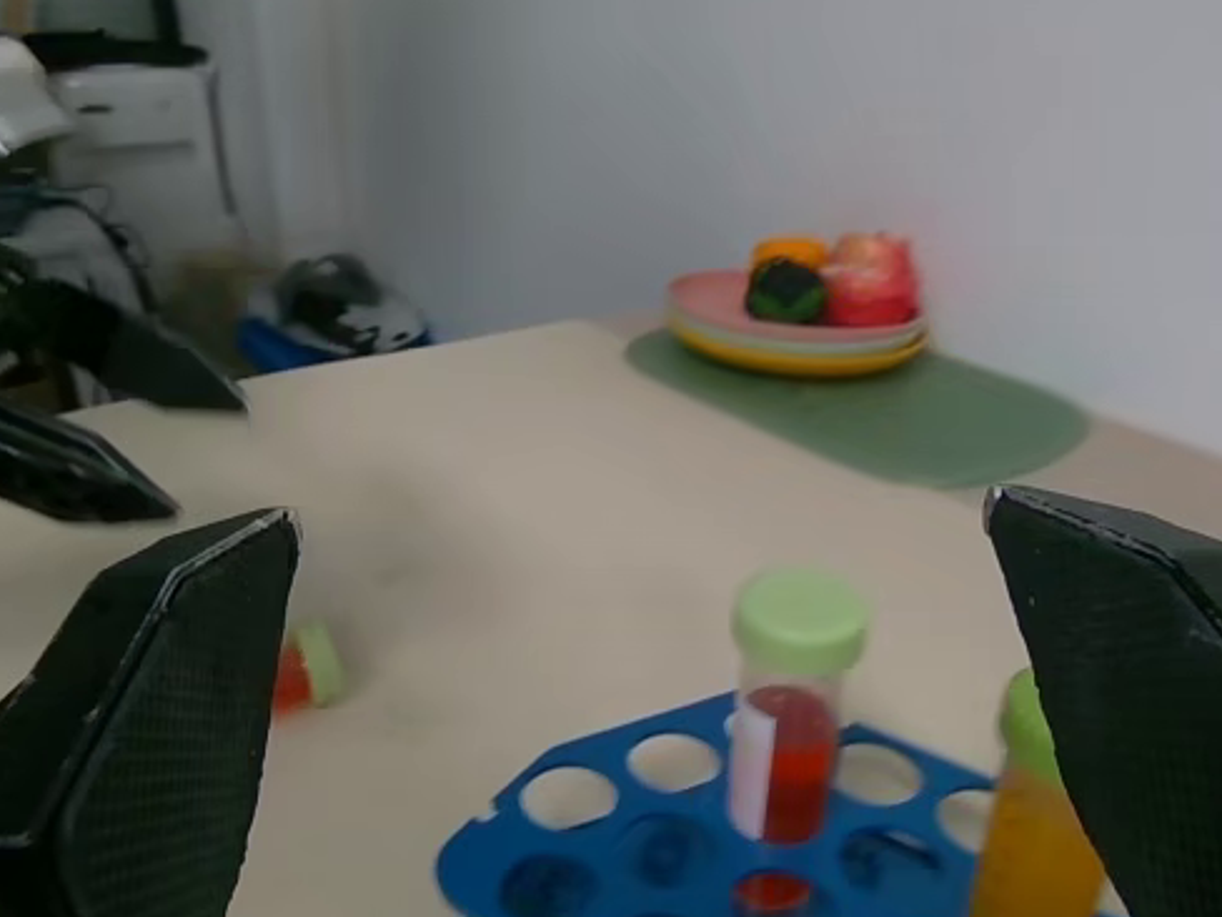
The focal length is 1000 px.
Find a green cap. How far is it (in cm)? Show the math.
Location: (800, 617)
Endpoints: (734, 623), (867, 623)
Span in pixels = 867 - 734 = 133 px
Real span ≈ 3.3 cm
Depth = focal length · real span / span in pixels = 1000 · 3.3 / 133 = 24.8 cm
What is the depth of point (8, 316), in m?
0.303
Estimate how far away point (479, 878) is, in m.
0.266
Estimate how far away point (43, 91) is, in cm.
27.7
